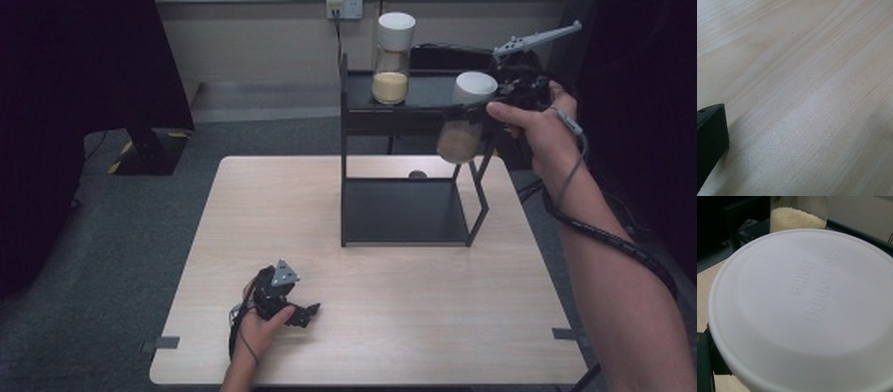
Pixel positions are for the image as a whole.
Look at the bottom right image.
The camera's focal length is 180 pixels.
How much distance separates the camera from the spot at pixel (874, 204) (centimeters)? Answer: 172.1 centimeters
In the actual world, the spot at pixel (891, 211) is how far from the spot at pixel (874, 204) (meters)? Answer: 0.168 meters
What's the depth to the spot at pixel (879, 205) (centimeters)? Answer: 170.8 centimeters
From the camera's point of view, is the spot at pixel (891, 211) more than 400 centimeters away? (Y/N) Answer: N
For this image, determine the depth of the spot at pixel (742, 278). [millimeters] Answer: 79 millimeters
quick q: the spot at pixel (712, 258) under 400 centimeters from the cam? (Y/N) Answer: Y
